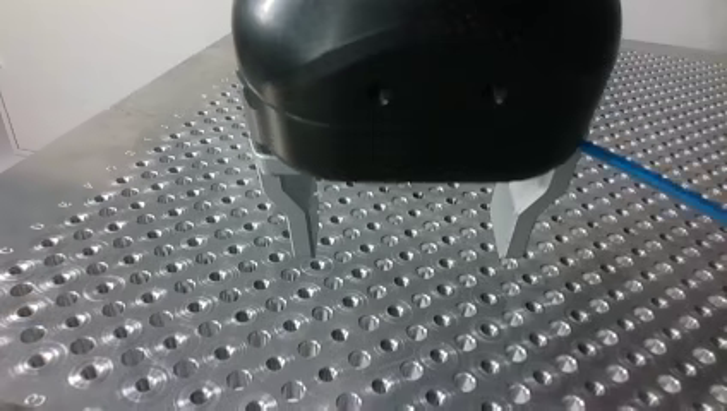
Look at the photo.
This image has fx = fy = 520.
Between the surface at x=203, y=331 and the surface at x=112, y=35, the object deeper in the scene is the surface at x=112, y=35.
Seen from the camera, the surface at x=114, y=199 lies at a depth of 27 cm.
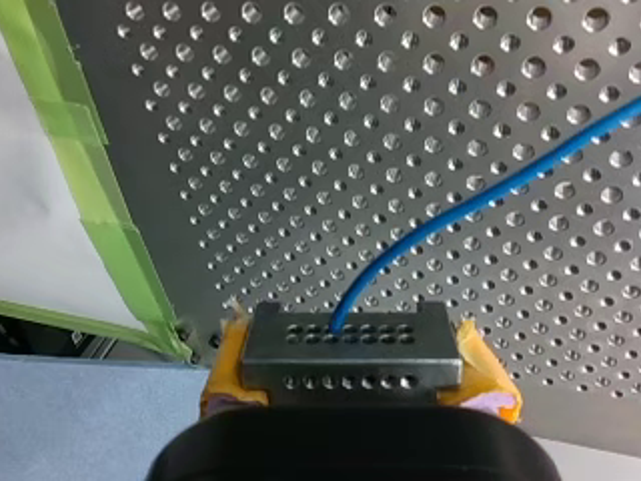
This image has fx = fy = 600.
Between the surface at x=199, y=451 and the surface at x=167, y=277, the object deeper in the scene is the surface at x=167, y=277.
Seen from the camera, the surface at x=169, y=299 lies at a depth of 45 cm.
